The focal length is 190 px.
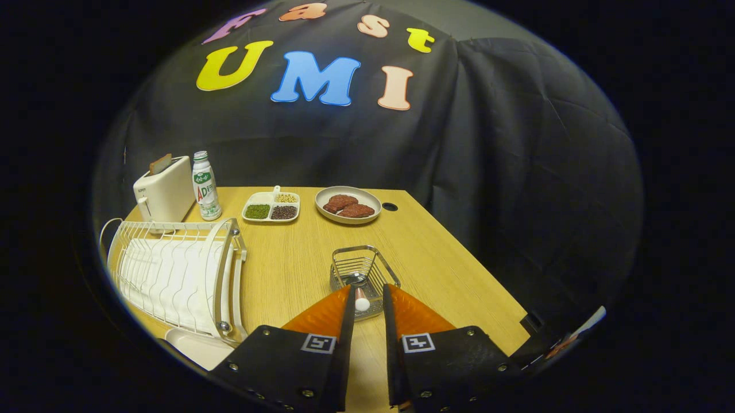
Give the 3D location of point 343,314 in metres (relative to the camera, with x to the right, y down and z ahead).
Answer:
(-0.017, 0.070, 0.098)

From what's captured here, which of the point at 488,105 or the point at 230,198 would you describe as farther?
the point at 488,105

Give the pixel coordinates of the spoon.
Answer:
[362,303]

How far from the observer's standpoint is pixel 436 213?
1.000m

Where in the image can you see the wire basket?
[363,269]

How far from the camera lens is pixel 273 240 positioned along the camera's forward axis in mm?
363

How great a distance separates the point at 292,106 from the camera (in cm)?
57.6

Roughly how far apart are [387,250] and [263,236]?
281 mm

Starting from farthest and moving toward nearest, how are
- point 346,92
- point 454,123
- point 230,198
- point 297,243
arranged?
point 454,123
point 346,92
point 230,198
point 297,243

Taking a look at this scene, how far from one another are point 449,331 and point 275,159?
79.8 cm

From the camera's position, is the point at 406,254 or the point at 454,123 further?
the point at 454,123

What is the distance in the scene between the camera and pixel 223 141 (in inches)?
20.11

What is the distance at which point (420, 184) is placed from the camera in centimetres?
99.9

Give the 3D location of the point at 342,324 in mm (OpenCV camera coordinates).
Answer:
(-17, 71, 87)

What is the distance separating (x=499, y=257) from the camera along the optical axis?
0.728 m

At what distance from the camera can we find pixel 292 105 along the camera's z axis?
1.882 feet

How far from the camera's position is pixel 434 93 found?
760mm

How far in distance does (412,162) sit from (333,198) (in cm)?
54.8

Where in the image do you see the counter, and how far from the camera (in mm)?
(448,258), 407 mm

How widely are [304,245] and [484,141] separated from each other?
0.935m
